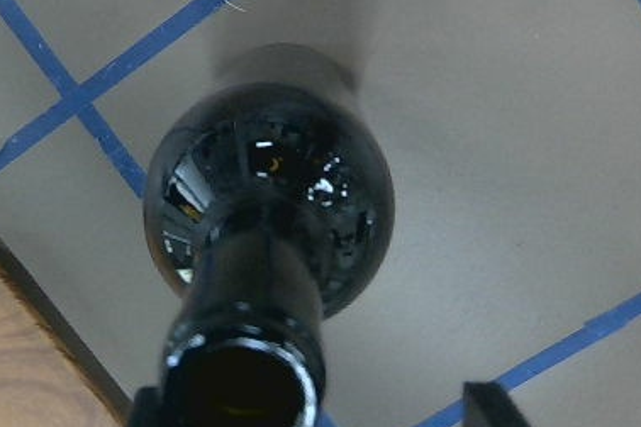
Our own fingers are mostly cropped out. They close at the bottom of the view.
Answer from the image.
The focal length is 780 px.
<question>Find the gripper displacement, left-right and up-down in the camera view, that aligns it with the bottle at [268, 210]. (in m)</question>
<answer>Left by 0.010 meters, up by 0.038 meters.</answer>
<question>how far in front of the tool tip is the bottle at [268, 210], along the approach
(in m)</question>
<answer>Approx. 0.034 meters.</answer>
